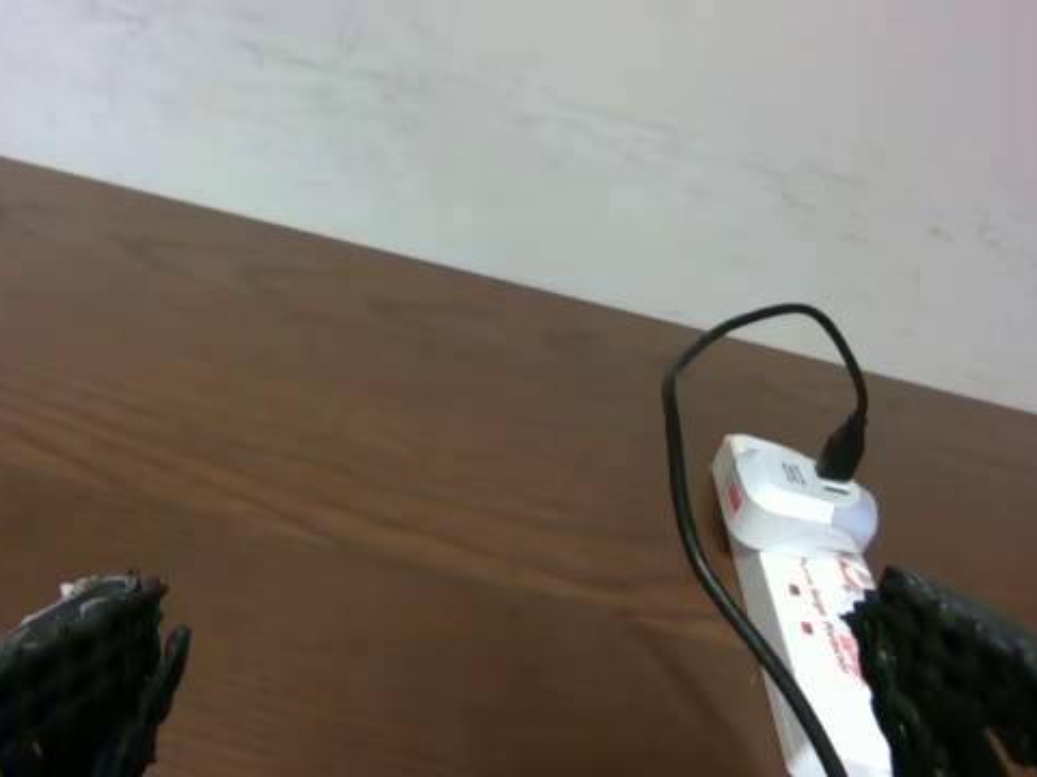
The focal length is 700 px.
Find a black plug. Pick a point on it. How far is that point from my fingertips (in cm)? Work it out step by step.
Where the fingertips would meet: pixel (497, 642), depth ~ 9.5 cm
Black plug: pixel (843, 450), depth ~ 33.3 cm
Ahead = object depth - fingertip depth = 33.3 - 9.5 = 23.8 cm
Right of the fingertips ~ 16.4 cm
Down from the fingertips ~ -0.4 cm
Total distance = sqrt(ahead**2 + right**2 + down**2) = sqrt(23.8**2 + 16.4**2 + (-0.4)**2) = 28.9 cm
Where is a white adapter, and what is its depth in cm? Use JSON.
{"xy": [800, 519], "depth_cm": 32.5}
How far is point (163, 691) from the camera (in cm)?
9.3
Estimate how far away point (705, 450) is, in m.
0.440
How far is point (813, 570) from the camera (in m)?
0.325
